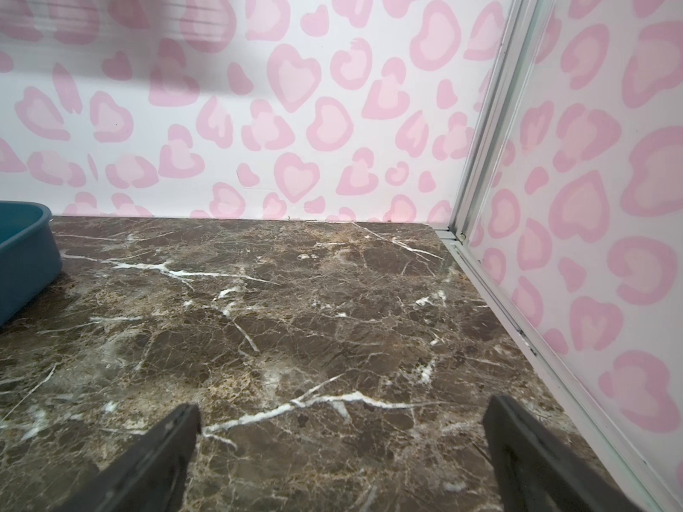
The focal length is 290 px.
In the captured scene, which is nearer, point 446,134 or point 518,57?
point 518,57

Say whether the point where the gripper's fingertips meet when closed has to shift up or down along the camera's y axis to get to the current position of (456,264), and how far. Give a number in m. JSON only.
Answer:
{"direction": "up", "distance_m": 0.040}

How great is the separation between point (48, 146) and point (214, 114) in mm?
246

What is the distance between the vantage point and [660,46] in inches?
10.19

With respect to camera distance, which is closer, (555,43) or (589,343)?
(589,343)

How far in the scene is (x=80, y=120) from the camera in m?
0.397

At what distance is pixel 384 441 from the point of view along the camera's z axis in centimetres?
20.3

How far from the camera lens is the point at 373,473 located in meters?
0.187

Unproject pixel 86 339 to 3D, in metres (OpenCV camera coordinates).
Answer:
(-0.228, 0.069, 0.250)

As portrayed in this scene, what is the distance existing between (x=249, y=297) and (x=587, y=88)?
0.430 meters

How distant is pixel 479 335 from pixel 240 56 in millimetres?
437

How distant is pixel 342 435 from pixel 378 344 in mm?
88

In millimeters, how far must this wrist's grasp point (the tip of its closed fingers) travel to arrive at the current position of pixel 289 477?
122

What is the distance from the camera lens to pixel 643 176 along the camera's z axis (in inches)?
10.66

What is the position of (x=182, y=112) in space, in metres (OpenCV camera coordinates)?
(-0.230, -0.192, 0.408)

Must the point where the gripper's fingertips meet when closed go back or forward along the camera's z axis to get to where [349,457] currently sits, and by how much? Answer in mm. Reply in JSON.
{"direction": "forward", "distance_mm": 99}

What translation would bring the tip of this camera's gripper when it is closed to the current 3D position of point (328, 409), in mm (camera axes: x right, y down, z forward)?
(-13, 58, 124)

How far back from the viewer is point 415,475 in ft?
0.616

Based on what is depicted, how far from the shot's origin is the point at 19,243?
255 millimetres

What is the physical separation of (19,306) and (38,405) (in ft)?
0.392

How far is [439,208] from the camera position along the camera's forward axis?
1.727 feet

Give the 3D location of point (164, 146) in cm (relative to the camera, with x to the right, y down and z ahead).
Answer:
(-26.7, -15.4, 42.6)

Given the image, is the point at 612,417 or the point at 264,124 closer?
the point at 612,417

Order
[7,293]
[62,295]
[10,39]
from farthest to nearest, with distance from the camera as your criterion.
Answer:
[10,39]
[62,295]
[7,293]

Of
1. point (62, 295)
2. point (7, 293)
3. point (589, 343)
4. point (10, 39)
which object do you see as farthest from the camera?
point (10, 39)

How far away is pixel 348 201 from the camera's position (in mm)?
501

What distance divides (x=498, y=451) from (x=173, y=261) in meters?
0.371
